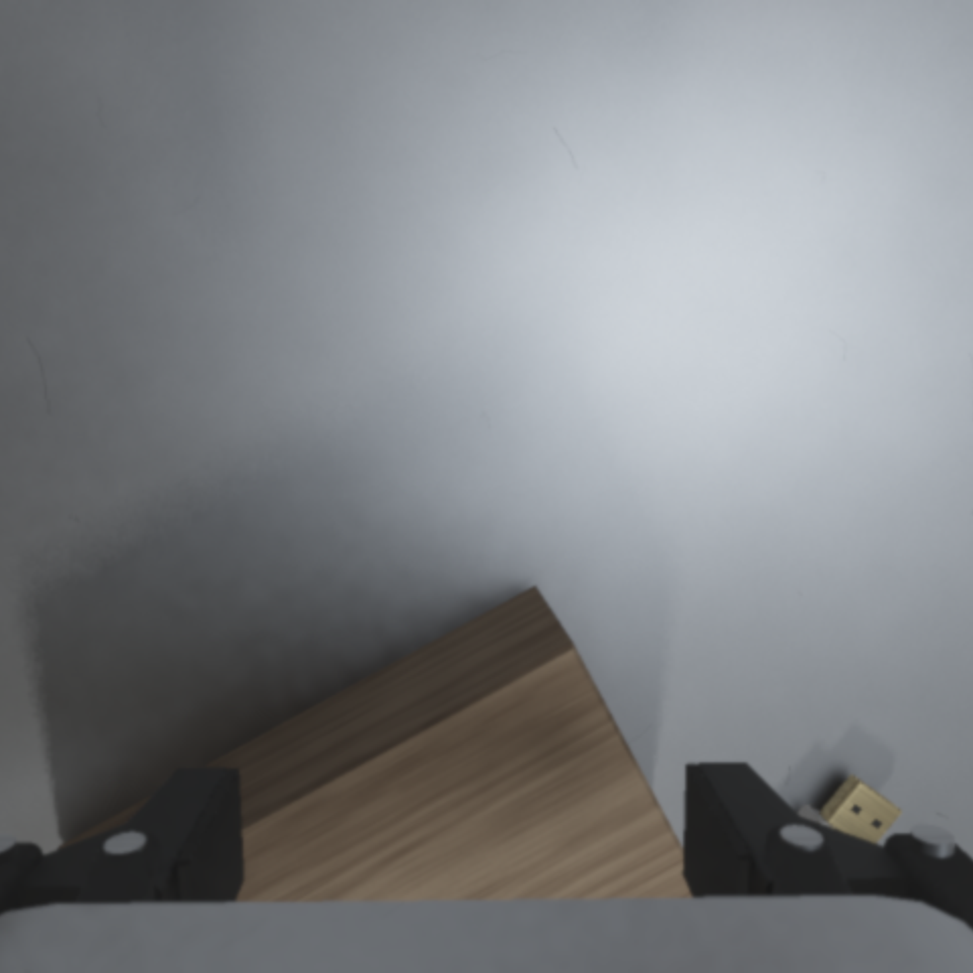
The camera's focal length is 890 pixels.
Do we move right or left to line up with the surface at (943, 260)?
Right.

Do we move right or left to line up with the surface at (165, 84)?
Left.

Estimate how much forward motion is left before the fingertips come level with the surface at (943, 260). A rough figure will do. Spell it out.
Sixty-six millimetres.

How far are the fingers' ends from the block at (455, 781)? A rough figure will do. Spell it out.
Twenty-seven millimetres.

